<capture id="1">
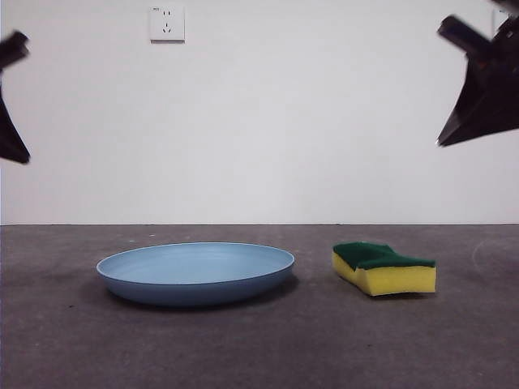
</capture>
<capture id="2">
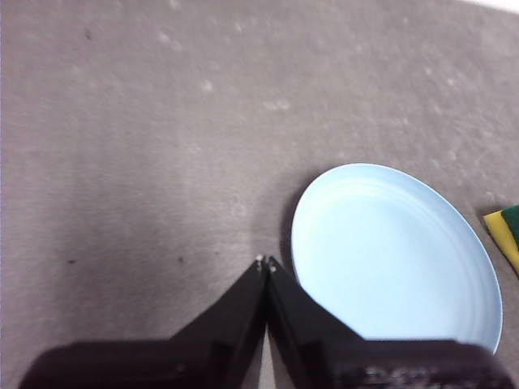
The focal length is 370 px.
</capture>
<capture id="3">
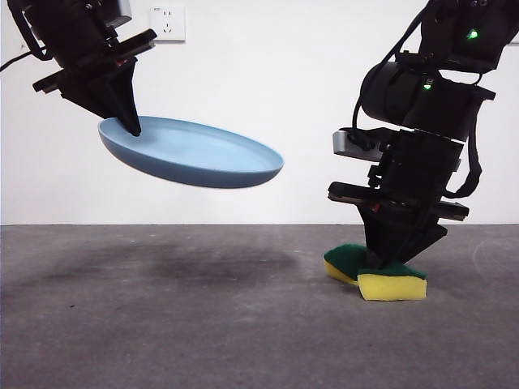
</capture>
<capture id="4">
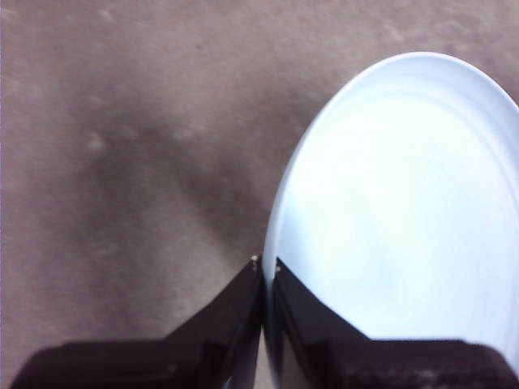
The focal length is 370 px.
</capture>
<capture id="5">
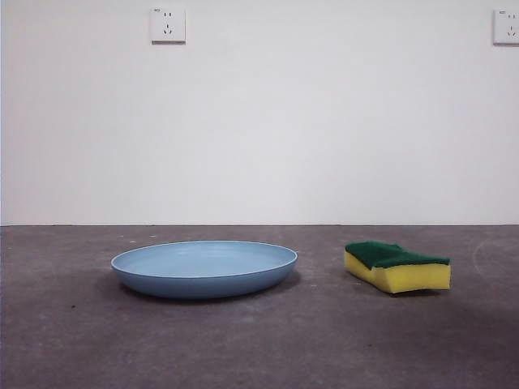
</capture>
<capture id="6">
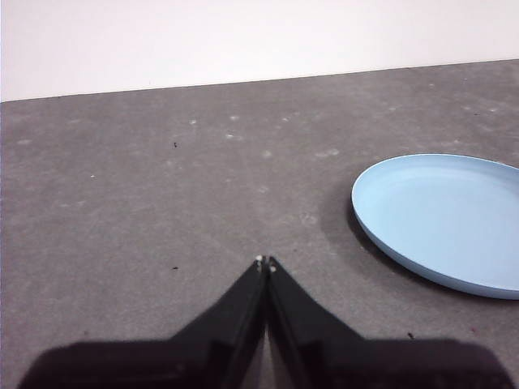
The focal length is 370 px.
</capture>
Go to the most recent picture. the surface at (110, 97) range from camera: 687 millimeters.
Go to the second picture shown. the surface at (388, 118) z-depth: 467 millimeters.
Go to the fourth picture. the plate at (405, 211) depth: 185 millimeters.
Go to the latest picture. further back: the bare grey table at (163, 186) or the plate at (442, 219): The bare grey table.
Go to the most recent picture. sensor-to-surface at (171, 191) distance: 405 millimeters.
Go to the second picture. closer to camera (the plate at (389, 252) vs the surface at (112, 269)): The surface at (112, 269).
